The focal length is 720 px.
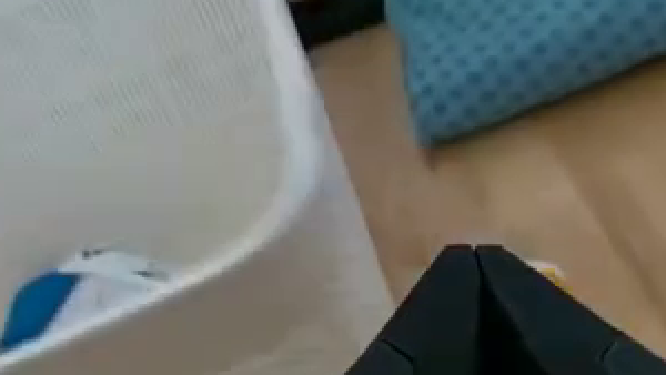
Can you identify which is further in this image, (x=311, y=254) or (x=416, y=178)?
(x=416, y=178)

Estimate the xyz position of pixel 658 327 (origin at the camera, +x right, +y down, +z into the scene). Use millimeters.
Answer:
(151, 65, 325)

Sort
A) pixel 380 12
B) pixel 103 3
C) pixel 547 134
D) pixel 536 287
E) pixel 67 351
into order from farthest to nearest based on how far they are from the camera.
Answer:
pixel 380 12 > pixel 547 134 > pixel 103 3 > pixel 67 351 > pixel 536 287

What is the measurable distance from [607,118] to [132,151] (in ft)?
0.950

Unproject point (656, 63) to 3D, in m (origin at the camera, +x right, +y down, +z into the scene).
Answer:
(0.218, -0.084, 0.462)

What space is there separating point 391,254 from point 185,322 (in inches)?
11.95

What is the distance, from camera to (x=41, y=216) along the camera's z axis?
43.4 centimetres

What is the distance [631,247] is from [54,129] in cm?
31.6

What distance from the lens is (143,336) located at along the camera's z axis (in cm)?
13.0

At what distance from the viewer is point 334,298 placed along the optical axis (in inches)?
5.65

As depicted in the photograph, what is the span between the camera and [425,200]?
451 mm

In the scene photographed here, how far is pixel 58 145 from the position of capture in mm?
412

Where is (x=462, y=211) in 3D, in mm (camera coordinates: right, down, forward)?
(79, 14, 430)

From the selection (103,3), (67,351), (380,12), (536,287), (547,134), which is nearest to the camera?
(536,287)

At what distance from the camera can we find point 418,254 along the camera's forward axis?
41.9cm

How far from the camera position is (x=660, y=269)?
1.138 feet

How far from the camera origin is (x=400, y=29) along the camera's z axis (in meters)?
0.523

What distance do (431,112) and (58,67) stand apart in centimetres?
22.4

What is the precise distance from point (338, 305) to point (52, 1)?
291 mm

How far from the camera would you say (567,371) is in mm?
67

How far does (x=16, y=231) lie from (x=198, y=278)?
1.152 feet

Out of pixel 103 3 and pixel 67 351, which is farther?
pixel 103 3

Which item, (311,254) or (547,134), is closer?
(311,254)
